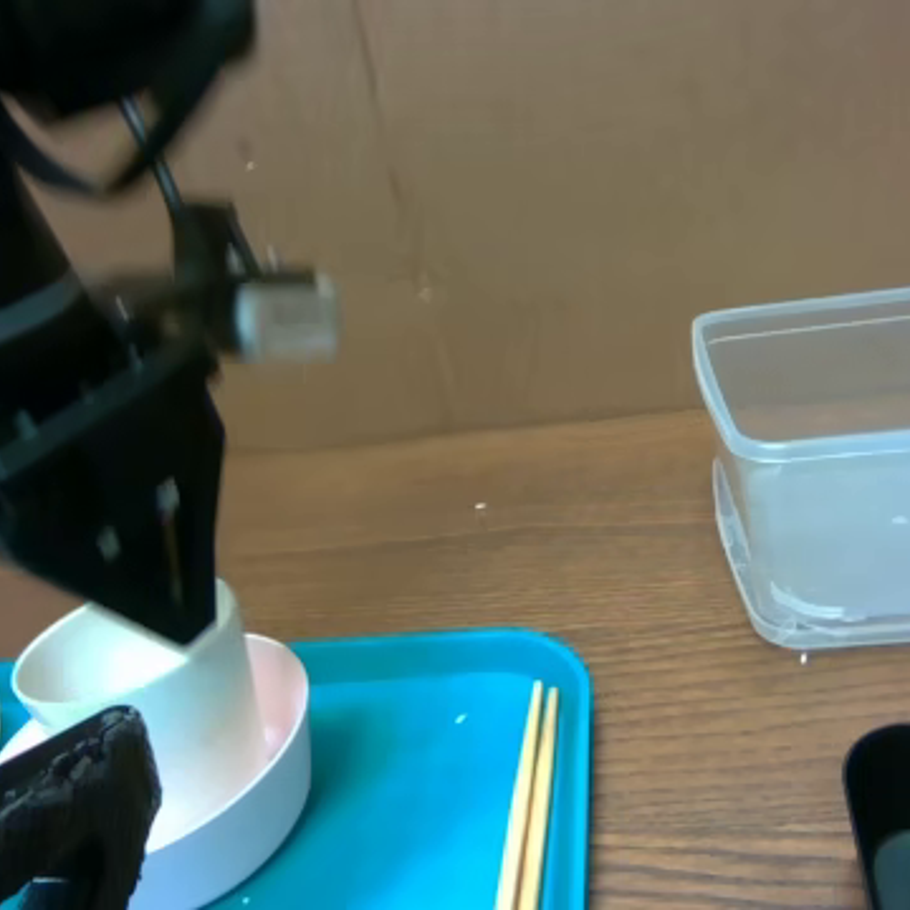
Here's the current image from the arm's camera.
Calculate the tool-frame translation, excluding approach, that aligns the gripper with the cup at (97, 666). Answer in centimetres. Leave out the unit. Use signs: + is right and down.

-16.1, 12.1

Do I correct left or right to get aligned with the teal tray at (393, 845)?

left

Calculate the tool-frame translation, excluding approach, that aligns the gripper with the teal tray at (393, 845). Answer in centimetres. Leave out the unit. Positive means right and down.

-5.6, 18.9

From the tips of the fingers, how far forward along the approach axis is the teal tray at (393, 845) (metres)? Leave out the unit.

0.144

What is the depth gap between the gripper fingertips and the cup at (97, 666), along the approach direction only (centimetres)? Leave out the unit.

16.2

